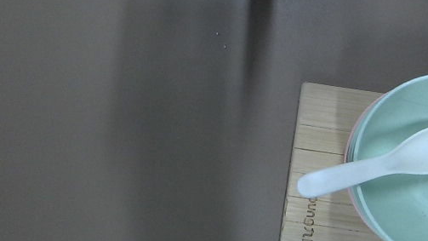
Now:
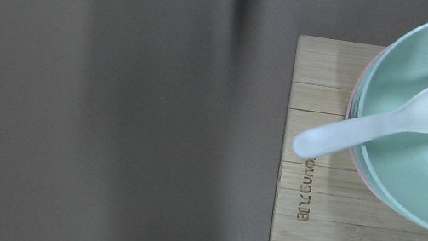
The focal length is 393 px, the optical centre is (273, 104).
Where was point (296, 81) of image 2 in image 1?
[300, 123]
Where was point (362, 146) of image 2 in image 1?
[358, 186]
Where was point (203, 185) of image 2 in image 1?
[216, 217]
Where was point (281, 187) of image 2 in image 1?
[286, 220]
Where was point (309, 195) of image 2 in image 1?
[312, 227]
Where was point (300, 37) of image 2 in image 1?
[304, 84]
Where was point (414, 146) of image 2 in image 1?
[405, 184]
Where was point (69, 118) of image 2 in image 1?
[96, 156]
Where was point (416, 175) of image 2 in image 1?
[407, 211]
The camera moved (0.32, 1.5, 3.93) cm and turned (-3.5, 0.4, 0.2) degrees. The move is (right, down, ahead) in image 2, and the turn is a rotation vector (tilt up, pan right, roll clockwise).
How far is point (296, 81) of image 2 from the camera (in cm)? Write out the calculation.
In image 1: (300, 123)
Lens distortion: small
Without the rotation = (300, 123) rotated by (3.5, -0.4, -0.2) degrees = (297, 99)
Shift in y = 99 - 81 = 18 px
Pixels from centre = 99 - 104 = -5 px
Depth = (focal length × move down - pixels from centre × move ahead) / shift = (393 × 1.5 - (-5) × 3.93) / 18 = (589.5 - (-19.65)) / 18 = 609.15 / 18 = 33.8 cm
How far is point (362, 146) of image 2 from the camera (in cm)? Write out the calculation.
In image 1: (358, 186)
Lens distortion: small
Without the rotation = (358, 186) rotated by (3.5, -0.4, -0.2) degrees = (354, 161)
Shift in y = 161 - 146 = 15 px
Pixels from centre = 161 - 104 = 57 px
Depth = (focal length × move down - pixels from centre × move ahead) / shift = (393 × 1.5 - 57 × 3.93) / 15 = (589.5 - 224.01) / 15 = 365.49 / 15 = 24.4 cm
